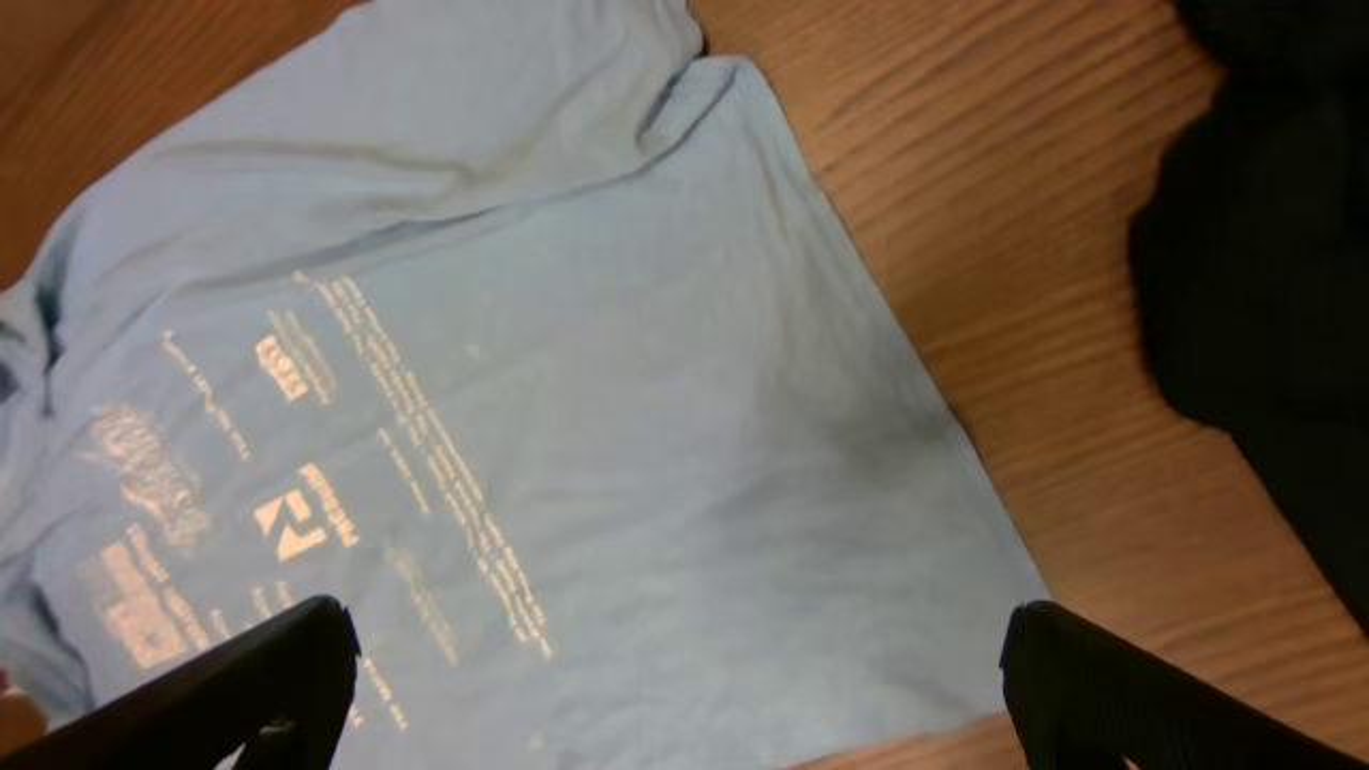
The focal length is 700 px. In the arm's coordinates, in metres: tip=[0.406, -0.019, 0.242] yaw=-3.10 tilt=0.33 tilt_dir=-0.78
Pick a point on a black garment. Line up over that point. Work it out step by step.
Black garment: pixel (1252, 223)
Going straight down, the gripper lands at: (797, 358)
Offset right in the image ~ 0.153 m
Offset up in the image ~ 0.062 m
Image right, in the arm's axes = (cos(yaw), sin(yaw)) = (cos(-3.10), sin(-3.10)) = (-0.999, -0.042)
Image up, in the arm's axes = (-sin(yaw), cos(yaw)) = (0.042, -0.999)
Move = offset right * image right + offset up * image up = 0.153 * (-0.999, -0.042) + 0.062 * (0.042, -0.999) = (-0.150, -0.068) m
Target = tip + move = (0.406, -0.019) + (-0.150, -0.068) = (0.256, -0.087) m
Length of the move = sqrt((-0.150)**2 + (-0.068)**2) = 0.165 m
Lined up before moving (within 0.02 m)? 0.165 >= 0.02, so no
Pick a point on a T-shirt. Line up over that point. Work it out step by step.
T-shirt: pixel (463, 366)
Going straight down, the gripper lands at: (797, 358)
Offset right in the image ~ -0.182 m
Offset up in the image ~ -0.012 m
Image right, in the arm's axes = (cos(yaw), sin(yaw)) = (cos(-3.10), sin(-3.10)) = (-0.999, -0.042)
Image up, in the arm's axes = (-sin(yaw), cos(yaw)) = (0.042, -0.999)
Move = offset right * image right + offset up * image up = -0.182 * (-0.999, -0.042) + (-0.012) * (0.042, -0.999) = (0.181, 0.020) m
Target = tip + move = (0.406, -0.019) + (0.181, 0.020) = (0.587, 0.001) m
Length of the move = sqrt(0.181**2 + 0.020**2) = 0.182 m
Lined up before moving (within 0.02 m)? 0.182 >= 0.02, so no
